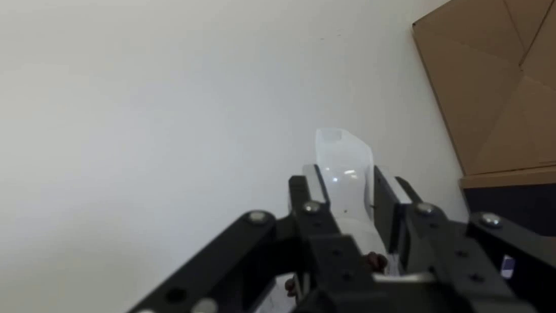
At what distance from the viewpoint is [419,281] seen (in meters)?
0.098

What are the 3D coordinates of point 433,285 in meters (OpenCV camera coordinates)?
(0.039, 0.033, 0.096)

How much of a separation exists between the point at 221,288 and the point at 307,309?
2.2 cm

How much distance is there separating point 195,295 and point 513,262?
92mm

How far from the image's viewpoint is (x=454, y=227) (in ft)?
0.392

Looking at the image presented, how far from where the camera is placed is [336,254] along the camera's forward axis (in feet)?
0.317

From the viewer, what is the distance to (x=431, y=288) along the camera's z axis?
94 mm

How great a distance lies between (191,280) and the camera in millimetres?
92

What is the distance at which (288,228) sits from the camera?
0.124 m

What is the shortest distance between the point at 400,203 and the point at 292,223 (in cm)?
4.1

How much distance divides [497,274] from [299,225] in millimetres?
53

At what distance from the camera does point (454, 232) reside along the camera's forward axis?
0.114 meters

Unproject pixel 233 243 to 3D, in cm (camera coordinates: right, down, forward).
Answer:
(-1.3, 2.5, 10.6)

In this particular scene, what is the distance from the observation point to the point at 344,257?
0.312ft

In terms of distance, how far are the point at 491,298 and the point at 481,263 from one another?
15mm

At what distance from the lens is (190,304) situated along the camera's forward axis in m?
0.084

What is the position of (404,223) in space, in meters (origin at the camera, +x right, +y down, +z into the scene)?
(0.045, 0.024, 0.133)

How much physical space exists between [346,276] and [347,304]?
0.012 meters
